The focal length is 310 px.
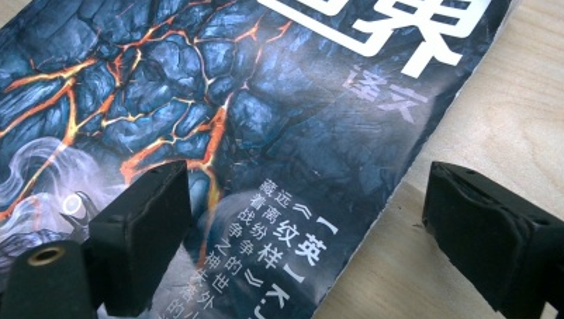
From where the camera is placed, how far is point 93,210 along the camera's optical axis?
109 mm

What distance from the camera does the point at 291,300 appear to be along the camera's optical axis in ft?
0.295

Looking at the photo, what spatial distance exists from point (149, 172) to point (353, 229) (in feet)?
0.201

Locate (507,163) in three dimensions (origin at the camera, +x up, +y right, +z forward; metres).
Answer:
(-0.001, 0.078, 0.105)

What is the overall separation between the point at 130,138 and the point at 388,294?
106 mm

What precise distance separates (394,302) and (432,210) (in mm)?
33

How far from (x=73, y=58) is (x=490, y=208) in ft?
0.522

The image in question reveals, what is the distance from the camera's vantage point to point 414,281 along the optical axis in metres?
0.098

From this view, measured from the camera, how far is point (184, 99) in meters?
0.117

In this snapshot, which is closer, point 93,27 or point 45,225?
point 45,225

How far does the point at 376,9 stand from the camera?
0.120m

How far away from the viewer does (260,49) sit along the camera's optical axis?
120 millimetres

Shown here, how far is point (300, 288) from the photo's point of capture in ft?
0.297

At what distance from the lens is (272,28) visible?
12.3 centimetres

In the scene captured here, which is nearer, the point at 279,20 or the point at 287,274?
the point at 287,274

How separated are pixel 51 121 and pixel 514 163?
17.5 cm

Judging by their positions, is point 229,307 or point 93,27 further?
point 93,27

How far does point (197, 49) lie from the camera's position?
0.124 m

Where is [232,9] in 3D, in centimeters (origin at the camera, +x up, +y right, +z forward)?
(6.4, -2.1, 12.8)

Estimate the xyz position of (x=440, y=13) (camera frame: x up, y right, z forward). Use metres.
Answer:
(0.056, 0.060, 0.115)

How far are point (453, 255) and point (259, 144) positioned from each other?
6.7 centimetres
